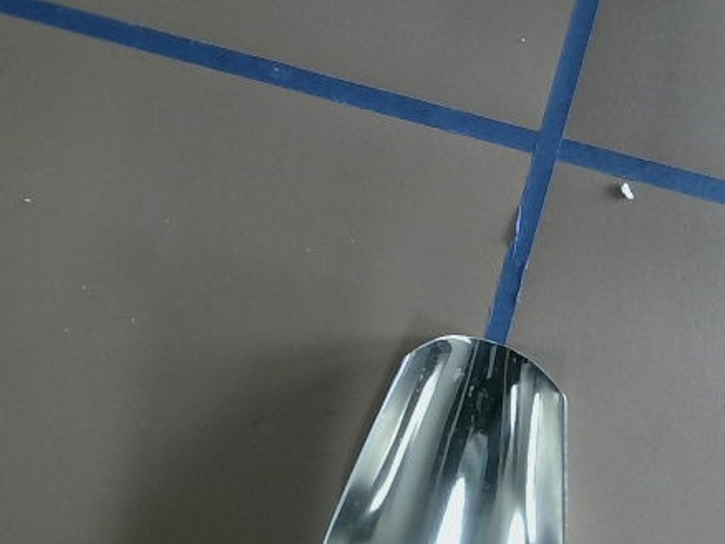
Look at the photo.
<question>Estimate depth: the surface at (486, 266). Measure in centimetres. No need to be exact. Leave out the unit.</question>
<answer>34</answer>
<question>The surface at (695, 324) — depth? Measure in centimetres. No need to be exact. Leave out the unit.</question>
<answer>33</answer>
<question>The surface at (40, 206) is less than 26 cm from camera, true?</question>
<answer>no</answer>
<question>From where this photo was taken, how far away is the surface at (14, 168)? Measure in centimetres. No need to be exact. Leave out the unit.</question>
<answer>35</answer>
